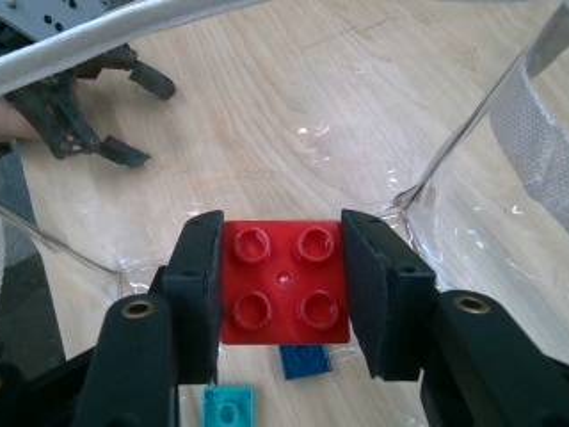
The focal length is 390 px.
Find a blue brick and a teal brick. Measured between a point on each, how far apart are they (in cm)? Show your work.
Blue brick: pixel (306, 360), depth ≈ 25.6 cm
Teal brick: pixel (228, 406), depth ≈ 24.3 cm
Gap in the image plane ≈ 5.7 cm
Depth gap = 25.6 - 24.3 = 1.3 cm
Distance = sqrt(gap in the image plane^2 + depth gap^2) = sqrt(5.7^2 + 1.3^2) = 5.8 cm
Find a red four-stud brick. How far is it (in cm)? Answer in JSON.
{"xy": [283, 283], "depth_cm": 9.9}
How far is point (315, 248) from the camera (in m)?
0.105
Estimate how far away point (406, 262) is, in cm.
7.5
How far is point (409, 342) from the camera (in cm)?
7.5
